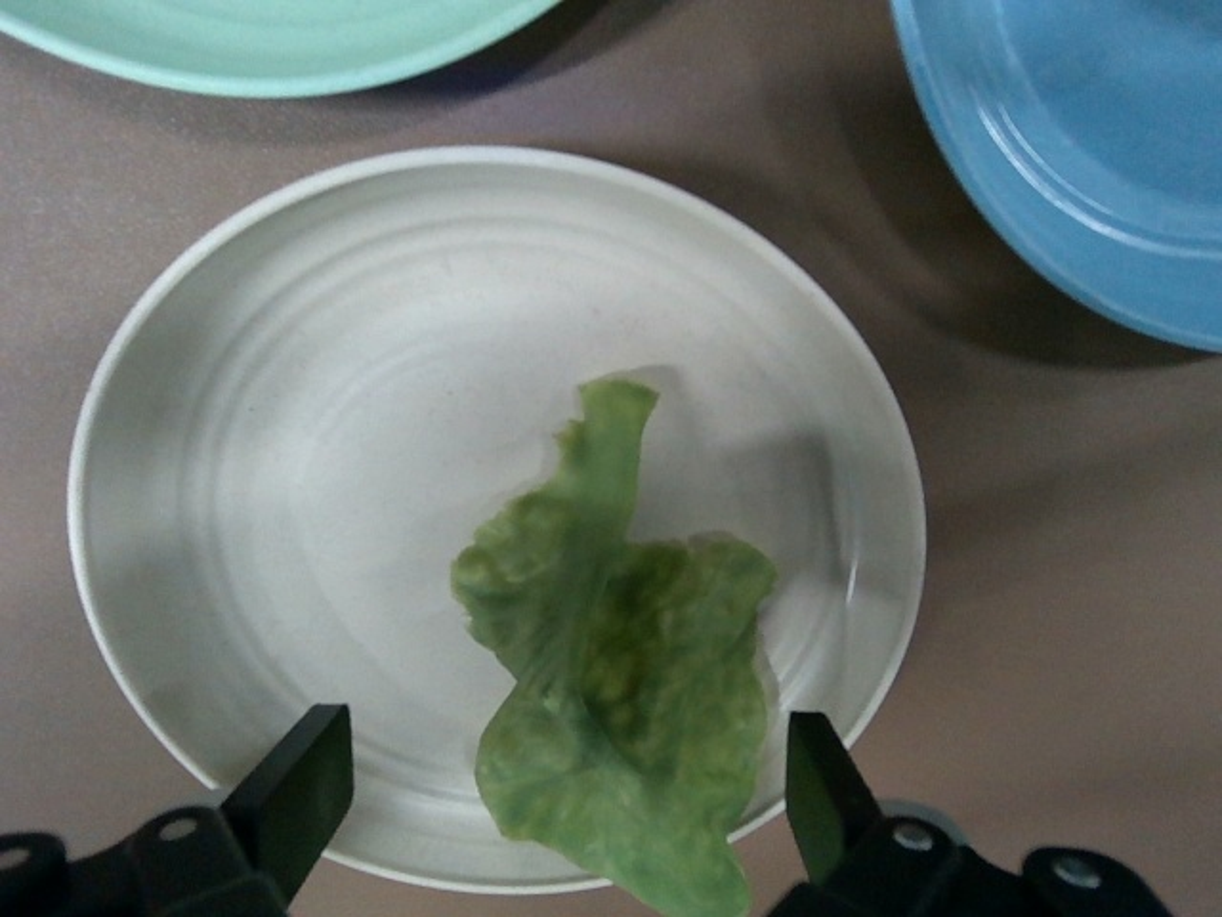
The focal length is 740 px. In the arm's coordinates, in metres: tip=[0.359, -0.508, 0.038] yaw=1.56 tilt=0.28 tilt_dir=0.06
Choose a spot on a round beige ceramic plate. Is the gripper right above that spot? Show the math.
Round beige ceramic plate: at (289, 440)
Where the gripper would land: (571, 732)
Gap right in the picture ≈ -0.069 m
Gap up in the picture ≈ 0.059 m
Picture right, in the arm's axes = (cos(yaw), sin(yaw)) = (cos(1.56), sin(1.56)) = (0.011, 1.000)
Picture up, in the arm's axes = (-sin(yaw), cos(yaw)) = (-1.000, 0.011)
Move = gap right × picture right + gap up × picture up = -0.069 × (0.011, 1.000) + 0.059 × (-1.000, 0.011) = (-0.060, -0.068) m
New position = tip + move = (0.359, -0.508) + (-0.060, -0.068) = (0.299, -0.576) m
Length of the move = √((-0.060)² + (-0.068)²) = 0.091 m
Lined up (within 0.02 m)? 0.091 ≥ 0.02, so no
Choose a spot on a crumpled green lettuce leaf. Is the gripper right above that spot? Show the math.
Crumpled green lettuce leaf: at (611, 709)
Where the gripper would land: (571, 732)
Gap right in the picture ≈ 0.009 m
Gap up in the picture ≈ 0.002 m
Picture right, in the arm's axes = (cos(yaw), sin(yaw)) = (cos(1.56), sin(1.56)) = (0.011, 1.000)
Picture up, in the arm's axes = (-sin(yaw), cos(yaw)) = (-1.000, 0.011)
Move = gap right × picture right + gap up × picture up = 0.009 × (0.011, 1.000) + 0.002 × (-1.000, 0.011) = (-0.002, 0.009) m
New position = tip + move = (0.359, -0.508) + (-0.002, 0.009) = (0.357, -0.499) m
Length of the move = √((-0.002)² + 0.009²) = 0.009 m
Lined up (within 0.02 m)? 0.009 < 0.02, so yes
